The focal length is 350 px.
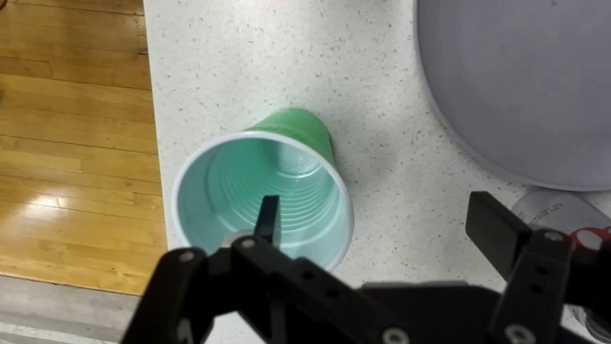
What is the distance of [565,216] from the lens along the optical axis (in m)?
0.23

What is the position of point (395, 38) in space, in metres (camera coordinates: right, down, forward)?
(0.060, -0.091, 0.239)

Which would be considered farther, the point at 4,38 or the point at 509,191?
the point at 4,38

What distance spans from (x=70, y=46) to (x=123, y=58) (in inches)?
7.26

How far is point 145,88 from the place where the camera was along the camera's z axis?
1220mm

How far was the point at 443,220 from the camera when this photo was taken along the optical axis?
0.29 meters

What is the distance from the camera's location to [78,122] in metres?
1.30

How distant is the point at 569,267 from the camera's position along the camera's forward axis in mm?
100

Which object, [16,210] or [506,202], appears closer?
[506,202]

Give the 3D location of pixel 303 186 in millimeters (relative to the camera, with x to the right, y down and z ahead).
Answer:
(-4, 11, 270)

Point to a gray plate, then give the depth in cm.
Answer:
(515, 86), 24.0 cm

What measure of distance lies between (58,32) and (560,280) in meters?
1.49

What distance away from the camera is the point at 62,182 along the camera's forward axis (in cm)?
141.7

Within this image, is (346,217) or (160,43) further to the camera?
(160,43)

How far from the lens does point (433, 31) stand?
231mm

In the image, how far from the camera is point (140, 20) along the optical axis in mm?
1131

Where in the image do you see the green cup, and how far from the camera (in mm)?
(253, 177), 250 mm

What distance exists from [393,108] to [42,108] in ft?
4.85

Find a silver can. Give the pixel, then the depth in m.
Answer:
(549,209), 0.243 m

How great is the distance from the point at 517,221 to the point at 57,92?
5.004 feet
